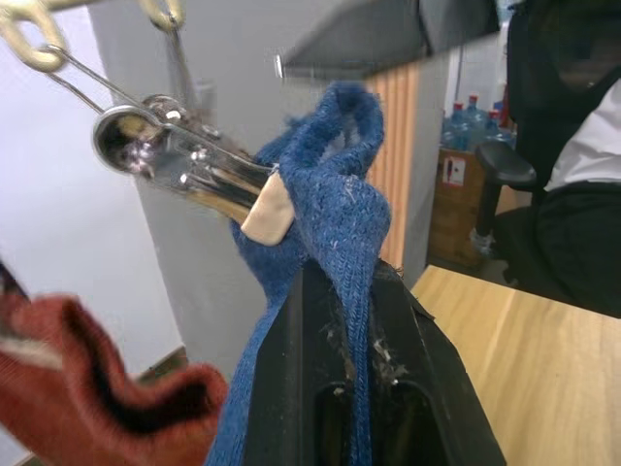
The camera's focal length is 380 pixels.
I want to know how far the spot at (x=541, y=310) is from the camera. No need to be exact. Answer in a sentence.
The image puts the spot at (x=541, y=310) at a depth of 38cm.
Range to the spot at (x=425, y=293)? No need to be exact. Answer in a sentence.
The camera's distance to the spot at (x=425, y=293) comes out to 42cm.
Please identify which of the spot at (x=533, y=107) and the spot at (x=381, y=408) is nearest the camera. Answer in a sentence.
Of the spot at (x=533, y=107) and the spot at (x=381, y=408), the camera is closer to the spot at (x=381, y=408).
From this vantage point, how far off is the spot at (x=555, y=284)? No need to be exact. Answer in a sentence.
From where the picture was taken, the spot at (x=555, y=284) is about 86cm away.
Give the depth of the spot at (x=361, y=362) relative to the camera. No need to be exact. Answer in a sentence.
The spot at (x=361, y=362) is at a depth of 6cm.
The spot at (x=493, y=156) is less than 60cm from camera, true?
No.
